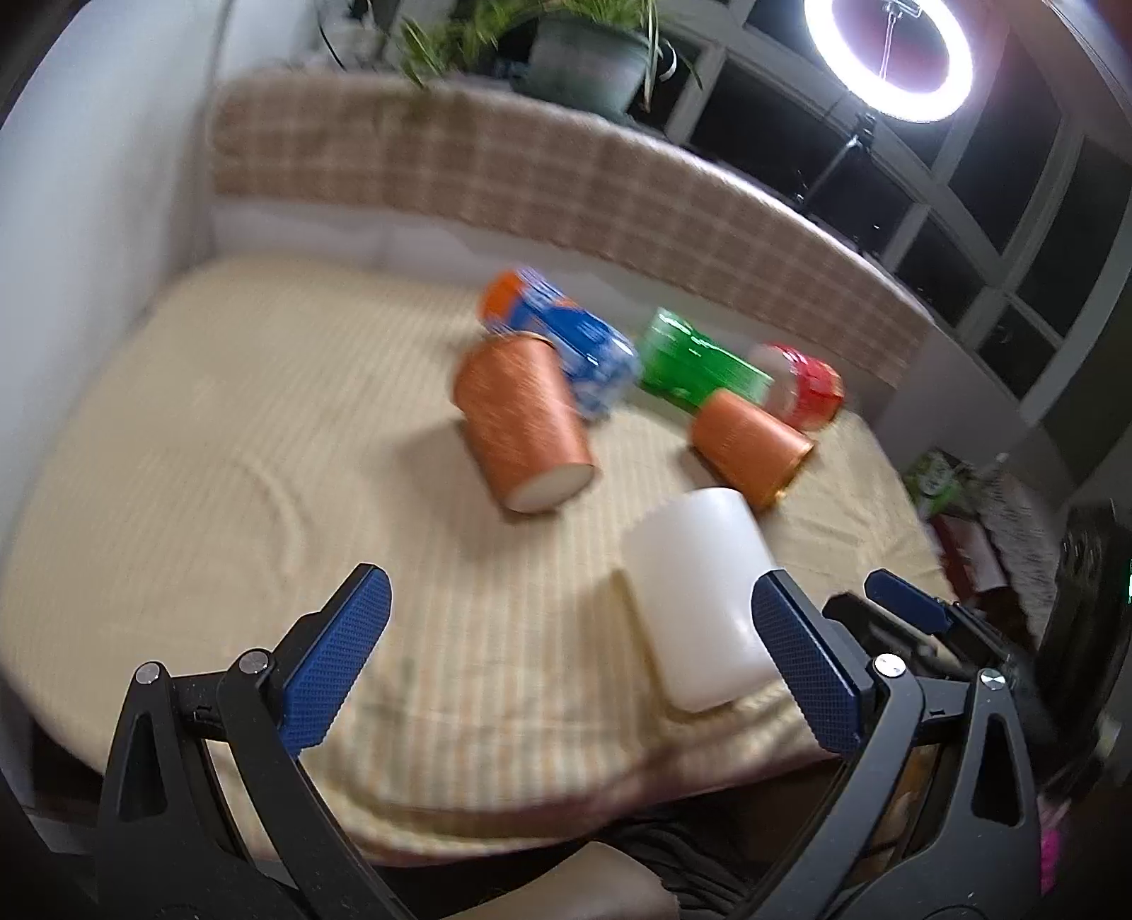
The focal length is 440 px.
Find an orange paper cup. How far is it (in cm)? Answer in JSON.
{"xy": [524, 429], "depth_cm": 21.9}
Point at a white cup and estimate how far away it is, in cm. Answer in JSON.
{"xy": [697, 554], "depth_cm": 18.7}
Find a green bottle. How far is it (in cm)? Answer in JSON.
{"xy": [685, 365], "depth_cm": 34.6}
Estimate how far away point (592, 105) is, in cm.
36.4
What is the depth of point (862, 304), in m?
0.441
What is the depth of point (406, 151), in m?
0.311
